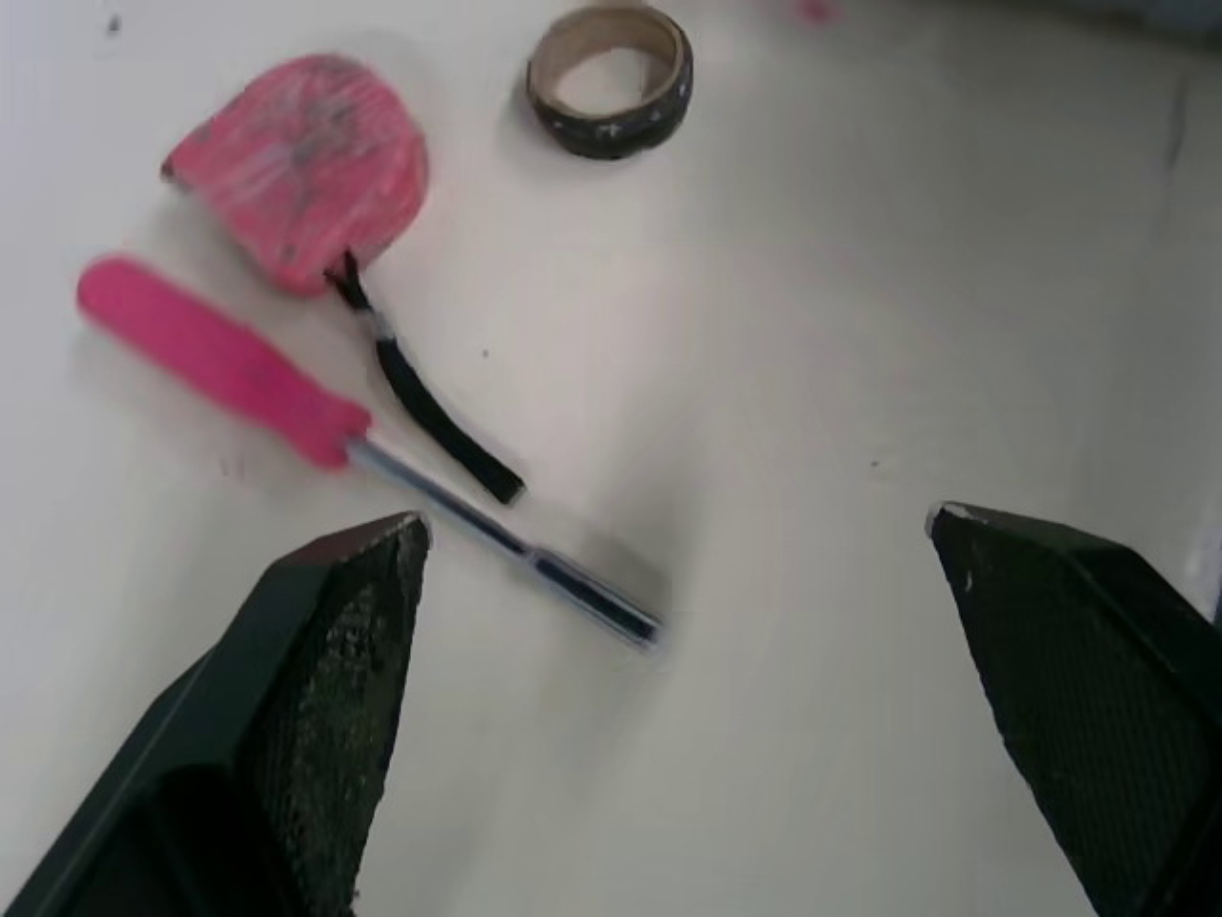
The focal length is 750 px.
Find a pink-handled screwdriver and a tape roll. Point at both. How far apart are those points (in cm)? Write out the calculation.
Pink-handled screwdriver: at (163, 319), depth ~ 18.4 cm
Tape roll: at (587, 33), depth ~ 18.8 cm
Difference across the image ~ 12.8 cm
Depth difference = 18.8 - 18.4 = 0.4 cm
Total distance = sqrt(difference across the image**2 + depth difference**2) = sqrt(12.8**2 + 0.4**2) = 12.8 cm
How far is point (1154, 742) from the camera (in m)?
0.062
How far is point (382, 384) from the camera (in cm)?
17.9
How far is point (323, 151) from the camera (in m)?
0.180
